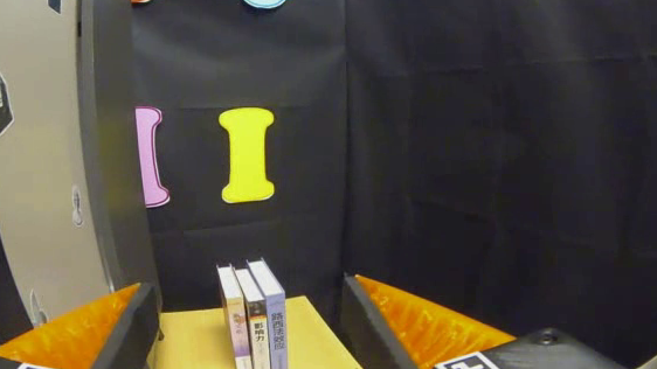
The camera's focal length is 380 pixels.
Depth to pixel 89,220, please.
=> 17.9 centimeters
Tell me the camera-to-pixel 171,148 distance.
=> 46.4 centimeters
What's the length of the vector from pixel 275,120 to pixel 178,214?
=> 20.4 centimeters
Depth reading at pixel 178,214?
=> 48.8 centimeters
